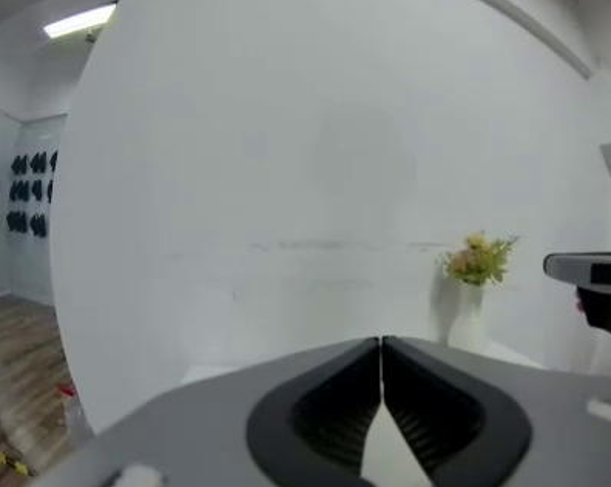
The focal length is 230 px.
From where the picture was taken, the spot at pixel <369, 228> is about 20.6 in away.
From the viewpoint of this photo, the spot at pixel <346, 219> is 20.4 in away.
distance from the spot at pixel <280, 308> to the spot at pixel <173, 281> is roughly 9.5 in
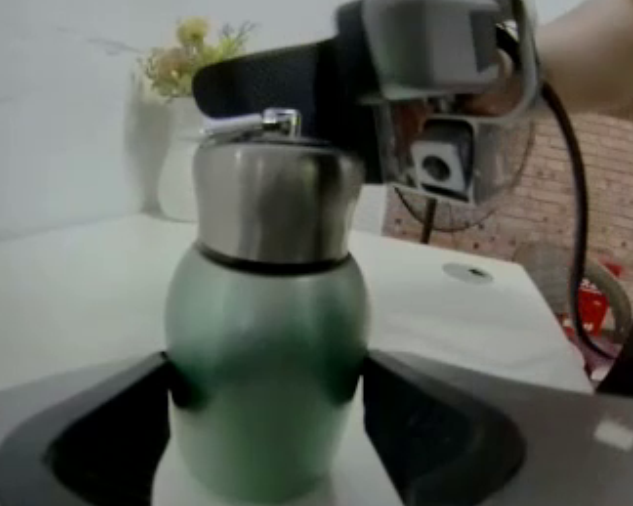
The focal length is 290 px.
From where the picture was taken, the spot at pixel <188, 463> is about 4.0 in away.
From the viewpoint of this photo, the spot at pixel <32, 55> is 8.6 in away.
distance from the spot at pixel <45, 168> to the spot at pixel <53, 321> is roughly 10.7 in
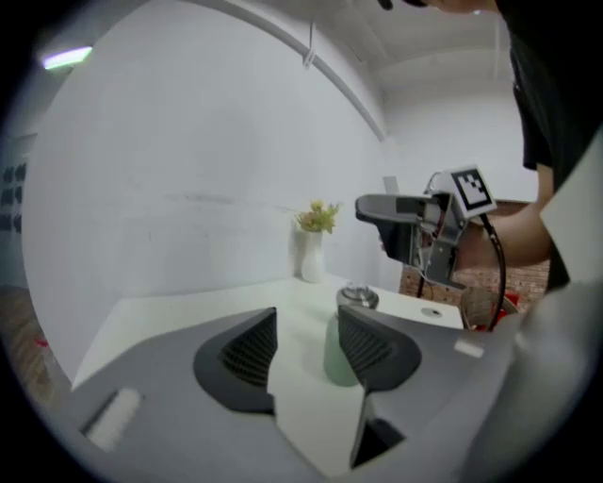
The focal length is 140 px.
From where the picture was taken, the spot at pixel <328, 274> is about 27.3 in away.
From the viewpoint of this photo, the spot at pixel <307, 148> is 24.5 in away.
distance from the spot at pixel <375, 235> to the spot at pixel <242, 233> is roughly 49.0 in
